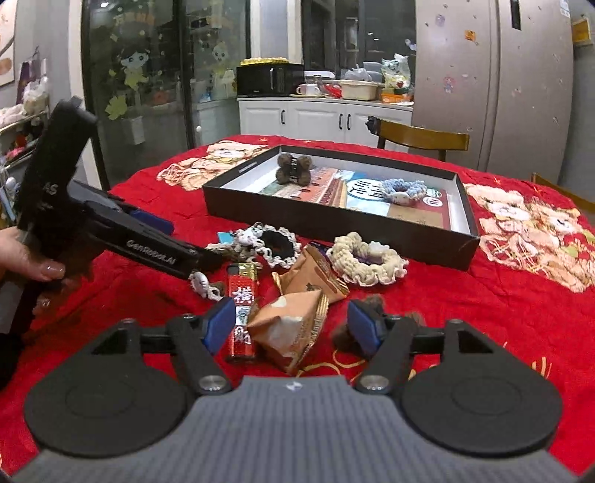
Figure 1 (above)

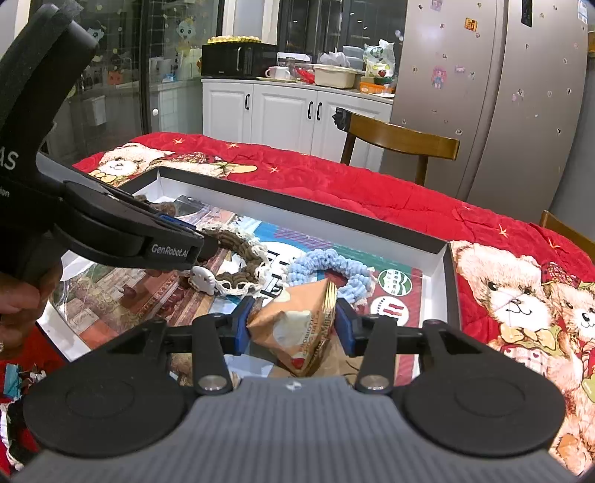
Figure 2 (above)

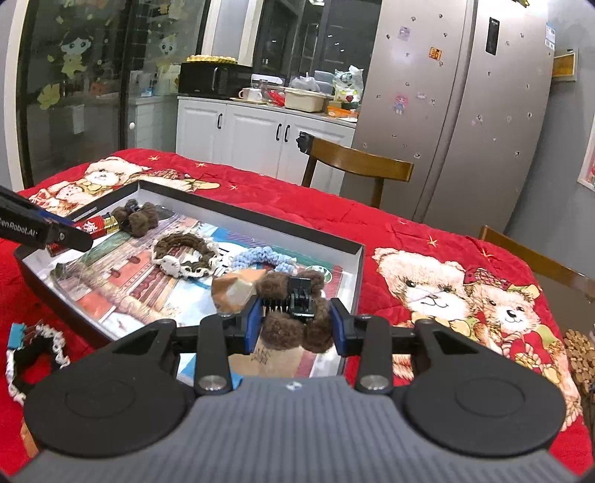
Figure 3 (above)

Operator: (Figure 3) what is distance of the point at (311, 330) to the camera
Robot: 4.9 inches
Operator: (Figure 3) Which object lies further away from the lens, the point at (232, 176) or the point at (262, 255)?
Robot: the point at (232, 176)
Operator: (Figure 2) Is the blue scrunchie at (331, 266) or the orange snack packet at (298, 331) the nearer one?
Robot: the orange snack packet
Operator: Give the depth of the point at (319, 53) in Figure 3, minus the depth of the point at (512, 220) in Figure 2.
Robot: 56.4 inches
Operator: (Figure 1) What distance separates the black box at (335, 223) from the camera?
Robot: 10.9 inches
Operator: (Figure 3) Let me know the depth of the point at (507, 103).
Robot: 34.7 inches
